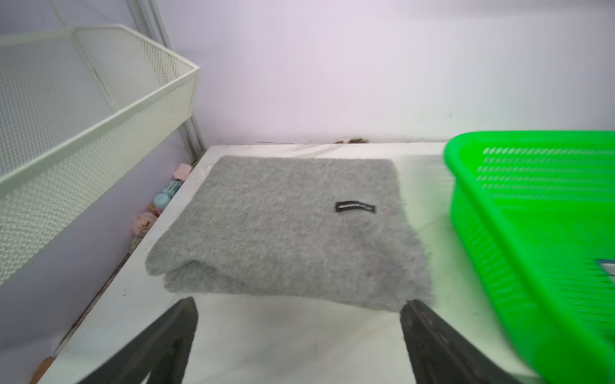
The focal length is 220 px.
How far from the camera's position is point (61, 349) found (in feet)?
0.73

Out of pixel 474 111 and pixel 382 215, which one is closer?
pixel 382 215

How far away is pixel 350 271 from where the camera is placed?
23.9 cm

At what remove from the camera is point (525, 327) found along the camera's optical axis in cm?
16.8

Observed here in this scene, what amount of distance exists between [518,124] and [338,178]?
1.233 feet

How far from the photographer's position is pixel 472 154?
0.896 feet

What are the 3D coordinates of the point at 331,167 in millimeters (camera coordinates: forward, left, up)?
(394, -49, 38)

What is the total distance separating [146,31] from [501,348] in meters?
0.61

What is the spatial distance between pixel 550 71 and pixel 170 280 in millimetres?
650

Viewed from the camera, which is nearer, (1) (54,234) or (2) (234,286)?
(1) (54,234)

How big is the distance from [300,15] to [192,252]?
382 mm

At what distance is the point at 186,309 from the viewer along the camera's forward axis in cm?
8.7

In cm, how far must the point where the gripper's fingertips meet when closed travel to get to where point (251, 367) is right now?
14.5

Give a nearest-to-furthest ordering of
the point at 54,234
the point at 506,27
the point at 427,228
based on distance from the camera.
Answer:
the point at 54,234 → the point at 427,228 → the point at 506,27

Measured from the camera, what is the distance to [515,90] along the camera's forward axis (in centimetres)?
38.3

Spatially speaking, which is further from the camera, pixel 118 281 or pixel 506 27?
pixel 506 27

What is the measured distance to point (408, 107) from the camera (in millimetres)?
426

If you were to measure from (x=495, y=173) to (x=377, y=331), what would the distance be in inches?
9.72

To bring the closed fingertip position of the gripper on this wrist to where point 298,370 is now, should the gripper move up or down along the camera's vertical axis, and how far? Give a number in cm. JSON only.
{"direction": "down", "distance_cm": 9.7}

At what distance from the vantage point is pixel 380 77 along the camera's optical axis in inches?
15.75

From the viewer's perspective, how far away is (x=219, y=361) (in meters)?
0.20

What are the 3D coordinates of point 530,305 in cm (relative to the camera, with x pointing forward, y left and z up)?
(16.0, -16.9, -8.1)

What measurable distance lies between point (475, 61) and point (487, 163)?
0.20m

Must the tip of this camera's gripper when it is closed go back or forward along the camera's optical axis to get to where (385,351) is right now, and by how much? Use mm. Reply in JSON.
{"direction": "forward", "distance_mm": 98}

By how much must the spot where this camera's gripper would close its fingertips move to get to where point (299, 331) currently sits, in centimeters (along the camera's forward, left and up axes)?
(11.4, 0.5, -7.9)

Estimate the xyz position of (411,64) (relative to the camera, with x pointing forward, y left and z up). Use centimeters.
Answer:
(38.0, -18.9, 20.8)

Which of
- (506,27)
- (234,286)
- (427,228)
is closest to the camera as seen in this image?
(234,286)
